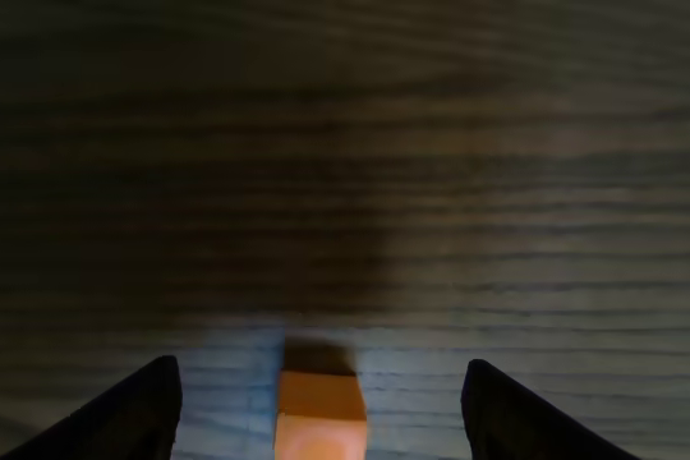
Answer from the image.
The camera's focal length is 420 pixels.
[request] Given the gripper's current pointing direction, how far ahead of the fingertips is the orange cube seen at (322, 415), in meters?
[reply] 0.013 meters.
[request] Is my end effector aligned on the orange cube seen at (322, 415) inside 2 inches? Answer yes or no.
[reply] Yes.
